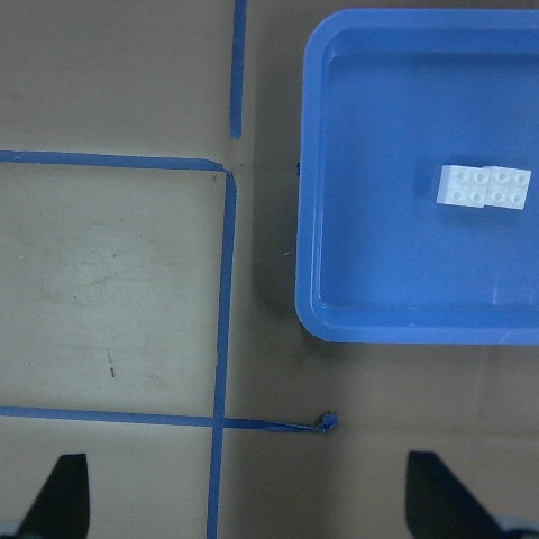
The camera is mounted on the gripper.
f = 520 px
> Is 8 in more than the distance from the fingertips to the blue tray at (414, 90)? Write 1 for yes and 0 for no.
0
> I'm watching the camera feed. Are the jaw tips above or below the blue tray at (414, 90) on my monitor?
below
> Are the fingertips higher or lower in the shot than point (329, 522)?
higher
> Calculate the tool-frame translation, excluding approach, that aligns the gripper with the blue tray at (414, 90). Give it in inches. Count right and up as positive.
(6.2, 6.9)
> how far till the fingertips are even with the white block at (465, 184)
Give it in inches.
11.1
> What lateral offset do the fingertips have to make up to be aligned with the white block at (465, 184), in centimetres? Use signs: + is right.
19.5
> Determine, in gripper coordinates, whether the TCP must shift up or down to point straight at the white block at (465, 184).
up
